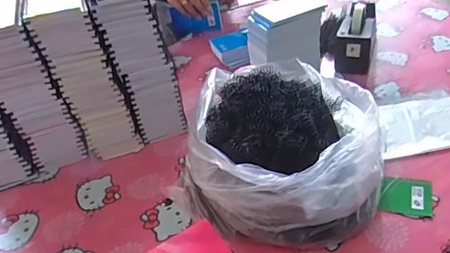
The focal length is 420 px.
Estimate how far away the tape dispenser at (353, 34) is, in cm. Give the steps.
Endpoints: (359, 2), (352, 75)
Real span ≈ 17.3 cm
Span in pixels = √((359 - 352)² + (75 - 2)²) = 73 px
Distance from the camera = focal length × real span / span in pixels = 420 × 17.3 / 73 = 99.5 cm
